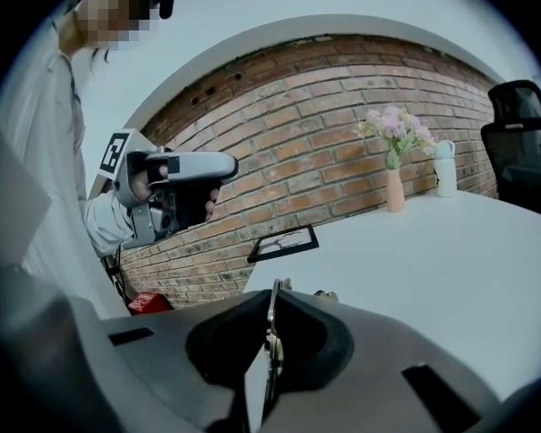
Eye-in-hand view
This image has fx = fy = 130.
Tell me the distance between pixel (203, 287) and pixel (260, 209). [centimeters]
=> 55.7 cm.
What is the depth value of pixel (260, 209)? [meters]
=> 0.483 m.
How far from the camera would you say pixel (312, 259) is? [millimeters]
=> 290 mm.
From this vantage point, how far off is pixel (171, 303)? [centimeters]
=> 79.9 cm.
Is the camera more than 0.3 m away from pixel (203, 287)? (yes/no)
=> Yes.
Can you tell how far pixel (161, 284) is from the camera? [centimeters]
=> 74.8 cm.
